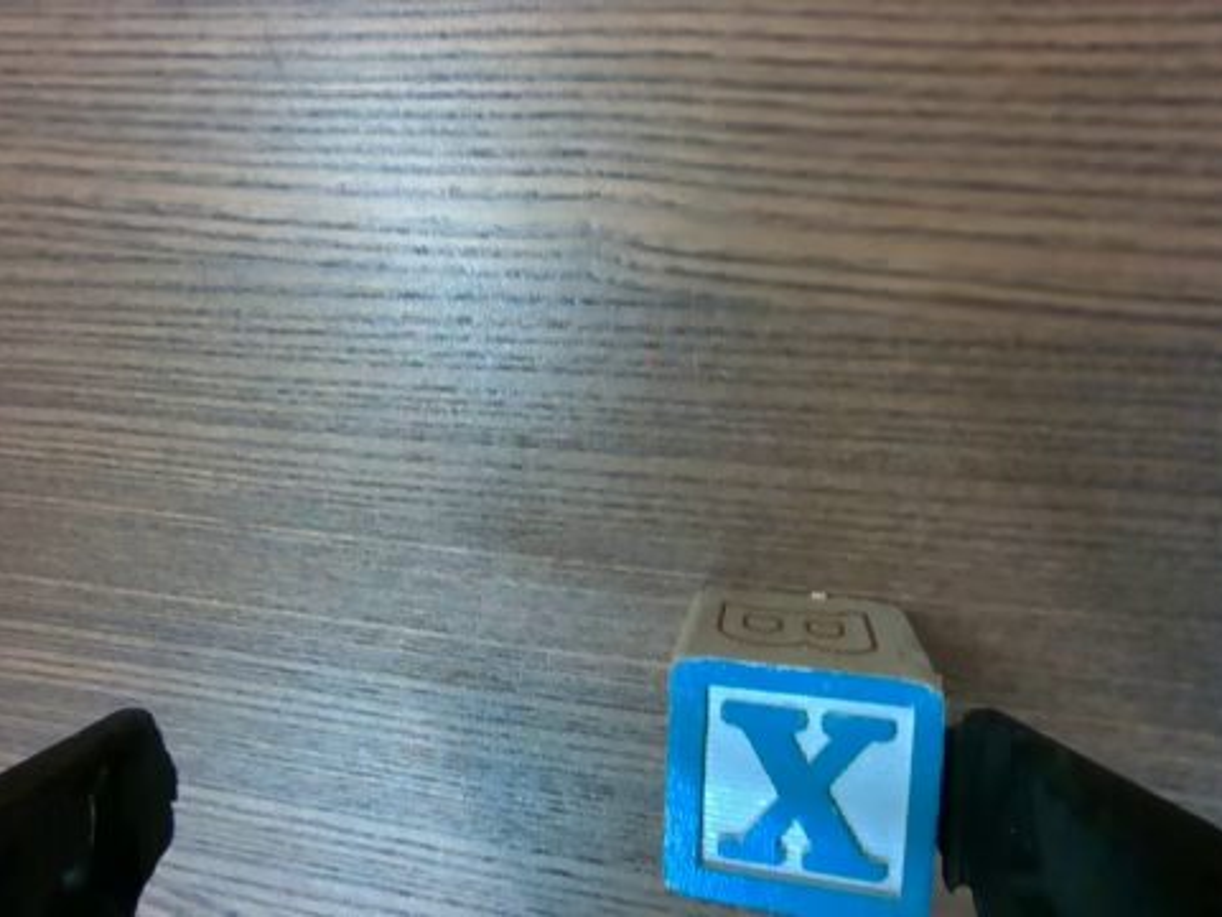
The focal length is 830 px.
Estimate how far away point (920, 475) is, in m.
0.113
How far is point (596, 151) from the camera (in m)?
0.120
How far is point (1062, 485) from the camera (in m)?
0.109
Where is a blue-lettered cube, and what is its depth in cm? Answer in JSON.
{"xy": [808, 709], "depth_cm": 9.0}
